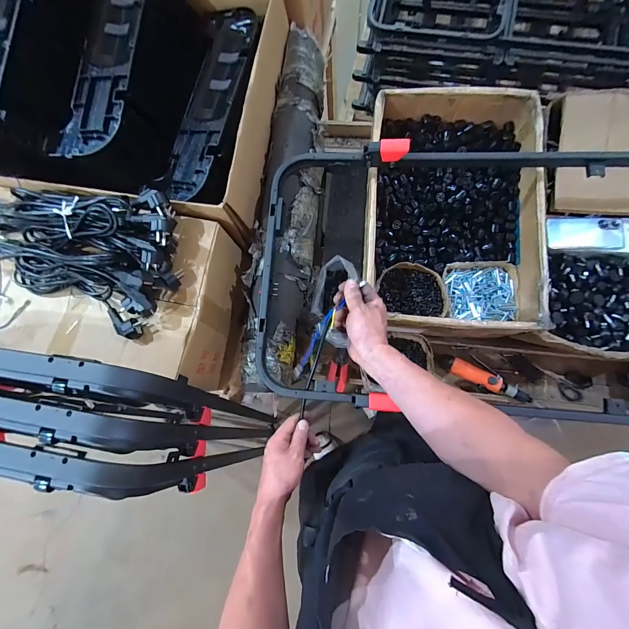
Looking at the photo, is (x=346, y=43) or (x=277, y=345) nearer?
(x=277, y=345)

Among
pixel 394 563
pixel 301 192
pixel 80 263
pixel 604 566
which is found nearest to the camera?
pixel 604 566

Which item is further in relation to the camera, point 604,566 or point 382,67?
point 382,67

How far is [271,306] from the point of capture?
62.9 centimetres

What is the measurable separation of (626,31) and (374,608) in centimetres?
219.9

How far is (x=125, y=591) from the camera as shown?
1.442 m

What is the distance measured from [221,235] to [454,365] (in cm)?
61.6

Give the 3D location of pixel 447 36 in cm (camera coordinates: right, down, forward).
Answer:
(49.4, -103.7, 117.5)

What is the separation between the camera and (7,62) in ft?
1.836

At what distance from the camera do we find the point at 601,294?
0.720m

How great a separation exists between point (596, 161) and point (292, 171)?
1.959 feet

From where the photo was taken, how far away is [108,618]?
1.427m

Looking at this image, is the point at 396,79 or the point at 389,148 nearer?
the point at 389,148

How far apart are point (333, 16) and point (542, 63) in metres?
1.219

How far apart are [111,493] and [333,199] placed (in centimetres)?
80.5

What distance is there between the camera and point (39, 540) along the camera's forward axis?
1.461 metres

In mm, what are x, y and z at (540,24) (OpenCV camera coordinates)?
(1190, -1531, 1668)

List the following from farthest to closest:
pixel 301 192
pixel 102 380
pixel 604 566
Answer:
pixel 301 192
pixel 102 380
pixel 604 566

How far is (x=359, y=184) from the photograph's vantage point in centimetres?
87.2

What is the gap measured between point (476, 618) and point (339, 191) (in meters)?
0.862

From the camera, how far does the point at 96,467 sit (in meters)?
0.461

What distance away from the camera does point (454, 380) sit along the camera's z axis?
817mm

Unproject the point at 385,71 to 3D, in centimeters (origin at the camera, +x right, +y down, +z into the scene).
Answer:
(30.4, -104.9, 136.0)
